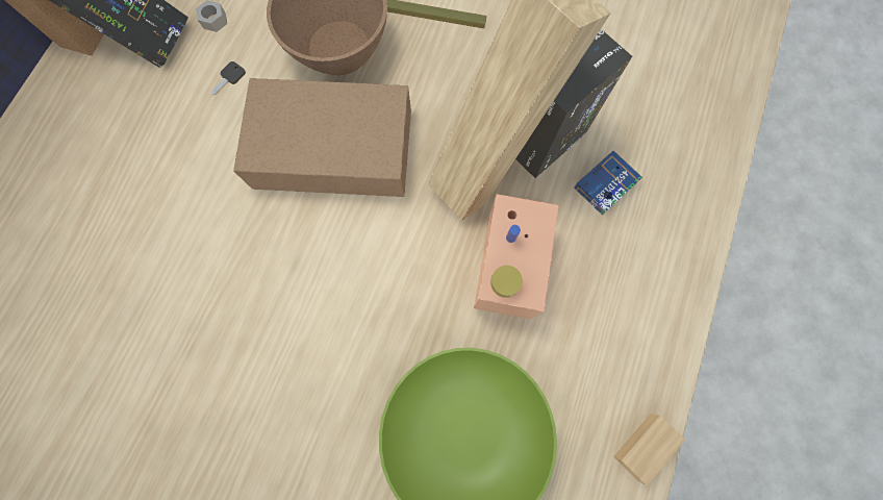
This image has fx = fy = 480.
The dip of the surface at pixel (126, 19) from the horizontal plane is 49 degrees.
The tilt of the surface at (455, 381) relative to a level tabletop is 31 degrees.
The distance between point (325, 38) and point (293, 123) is 0.161 m.
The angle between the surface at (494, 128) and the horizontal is 67 degrees.
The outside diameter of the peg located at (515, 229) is 0.011 m.
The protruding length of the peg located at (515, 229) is 0.029 m.
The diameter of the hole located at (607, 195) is 0.011 m.
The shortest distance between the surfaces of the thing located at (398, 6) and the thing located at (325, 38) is 0.027 m.
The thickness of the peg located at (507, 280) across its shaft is 0.030 m.
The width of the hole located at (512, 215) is 0.010 m.
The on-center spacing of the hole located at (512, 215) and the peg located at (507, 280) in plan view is 0.072 m.
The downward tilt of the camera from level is 76 degrees.
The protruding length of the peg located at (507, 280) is 0.013 m.
